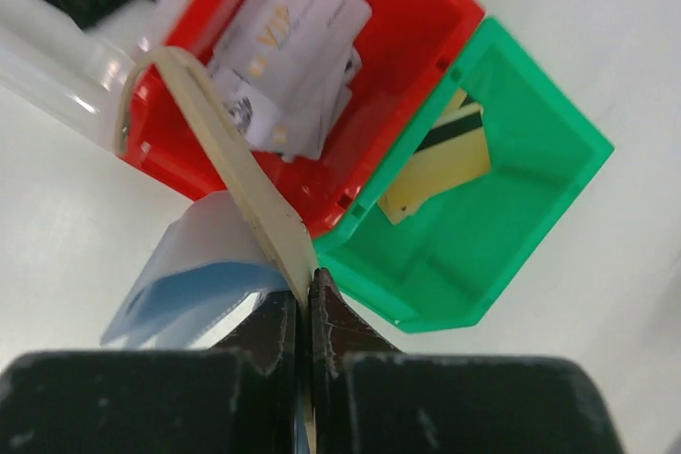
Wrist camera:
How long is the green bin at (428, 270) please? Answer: roughly 183 mm
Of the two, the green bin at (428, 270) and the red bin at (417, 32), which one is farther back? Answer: the green bin
